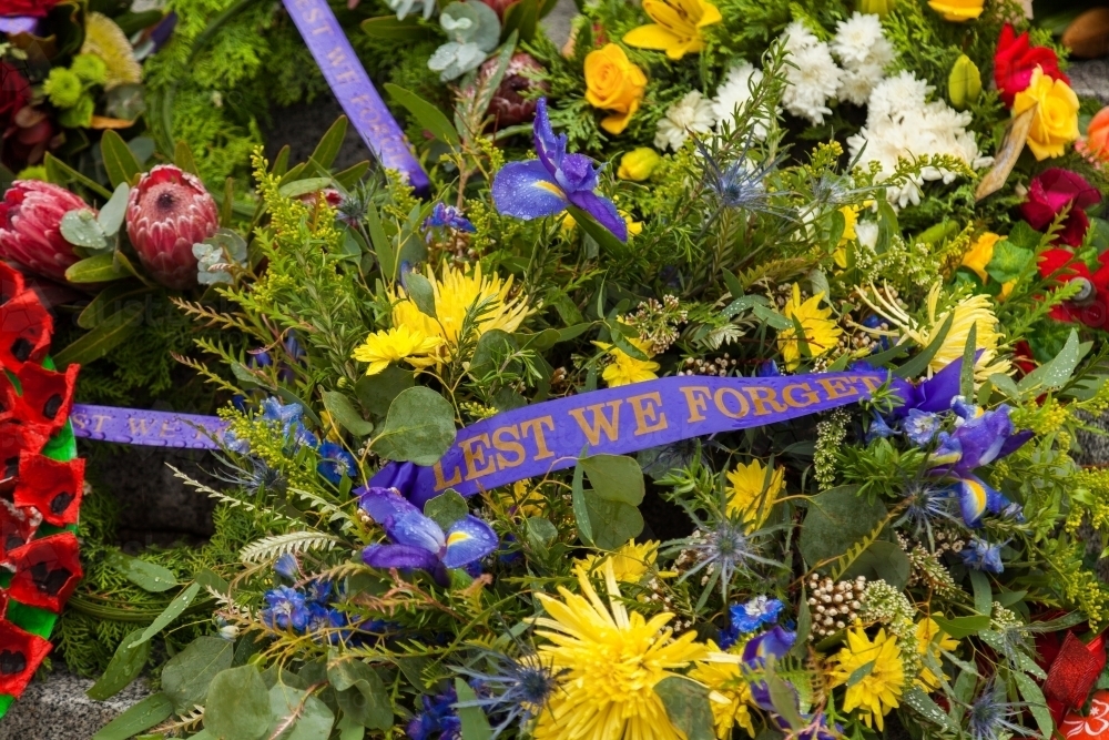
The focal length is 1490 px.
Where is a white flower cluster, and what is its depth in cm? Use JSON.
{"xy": [913, 135], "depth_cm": 122.8}
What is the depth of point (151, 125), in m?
1.40
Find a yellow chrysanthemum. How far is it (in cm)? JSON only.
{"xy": [954, 336], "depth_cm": 105.6}
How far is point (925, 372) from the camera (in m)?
1.06
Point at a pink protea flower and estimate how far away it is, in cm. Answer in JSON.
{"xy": [170, 223], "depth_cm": 119.2}
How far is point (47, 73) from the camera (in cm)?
138.7
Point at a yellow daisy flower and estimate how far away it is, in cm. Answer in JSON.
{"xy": [458, 307], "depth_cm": 103.3}
